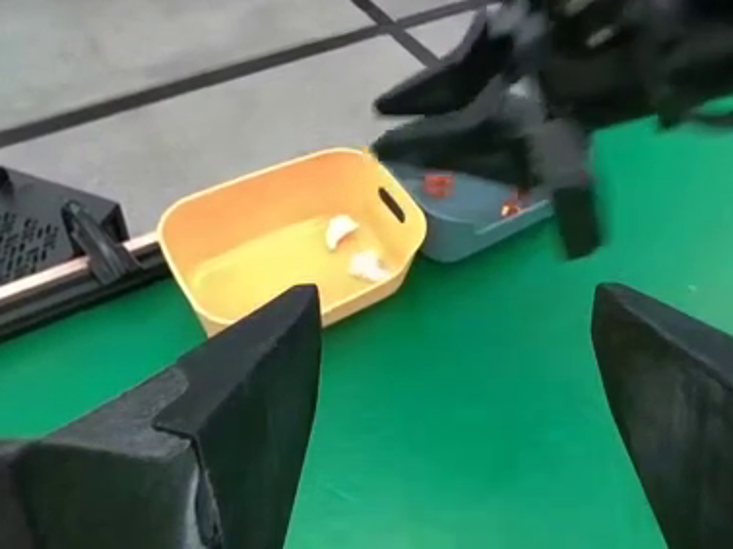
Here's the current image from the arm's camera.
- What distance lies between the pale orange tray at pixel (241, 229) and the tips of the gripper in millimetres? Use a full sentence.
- The distance separating the pale orange tray at pixel (241, 229) from the fingertips is 345 millimeters.
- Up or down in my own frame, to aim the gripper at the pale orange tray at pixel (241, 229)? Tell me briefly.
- Move the gripper down.
